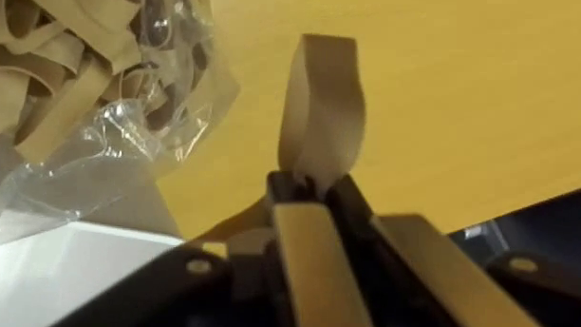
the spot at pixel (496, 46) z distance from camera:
63.2 centimetres
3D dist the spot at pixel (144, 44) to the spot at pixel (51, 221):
8.9 centimetres
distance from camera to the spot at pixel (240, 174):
59.7 centimetres
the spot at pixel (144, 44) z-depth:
26.8 centimetres
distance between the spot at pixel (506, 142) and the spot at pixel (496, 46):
11.8 centimetres
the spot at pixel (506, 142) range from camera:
71.3 centimetres
